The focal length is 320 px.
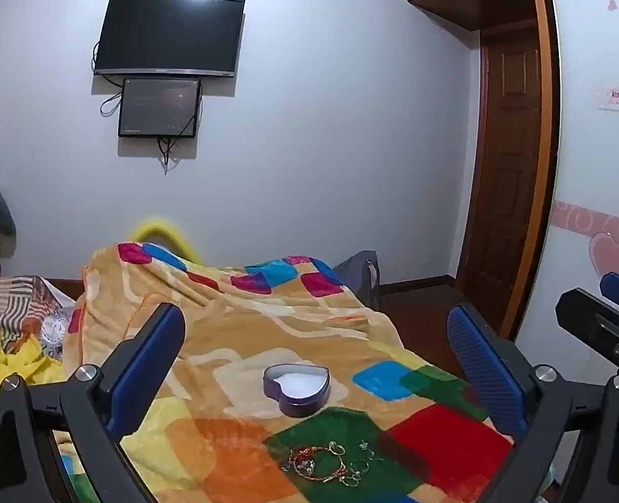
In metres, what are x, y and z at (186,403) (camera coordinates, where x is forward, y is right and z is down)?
(0.349, -0.155, 0.197)

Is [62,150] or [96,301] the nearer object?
[96,301]

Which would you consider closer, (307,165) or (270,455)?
(270,455)

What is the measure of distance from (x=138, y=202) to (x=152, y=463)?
4.651 ft

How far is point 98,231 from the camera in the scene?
1.356 meters

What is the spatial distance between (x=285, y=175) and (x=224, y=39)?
77.6cm

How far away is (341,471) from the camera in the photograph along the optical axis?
0.976 ft

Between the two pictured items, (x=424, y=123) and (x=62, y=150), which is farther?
(x=424, y=123)

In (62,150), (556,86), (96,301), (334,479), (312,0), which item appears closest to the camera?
(334,479)

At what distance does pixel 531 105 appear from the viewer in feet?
4.761

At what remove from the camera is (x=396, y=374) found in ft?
1.636

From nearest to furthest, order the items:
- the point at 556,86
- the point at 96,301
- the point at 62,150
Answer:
1. the point at 96,301
2. the point at 556,86
3. the point at 62,150

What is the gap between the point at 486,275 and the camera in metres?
1.976

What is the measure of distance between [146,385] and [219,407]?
36.7 cm

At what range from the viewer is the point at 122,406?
69 mm

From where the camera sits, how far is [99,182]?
4.222 feet

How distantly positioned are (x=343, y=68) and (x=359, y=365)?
5.188 ft

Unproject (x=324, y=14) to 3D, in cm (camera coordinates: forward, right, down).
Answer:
(139.0, 7.5, -129.8)

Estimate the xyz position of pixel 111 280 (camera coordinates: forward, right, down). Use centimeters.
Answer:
(69.9, -50.8, 8.6)

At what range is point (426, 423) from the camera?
1.210ft

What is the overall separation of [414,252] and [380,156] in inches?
28.91

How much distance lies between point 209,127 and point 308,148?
53.4cm

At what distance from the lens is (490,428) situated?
13.52 inches
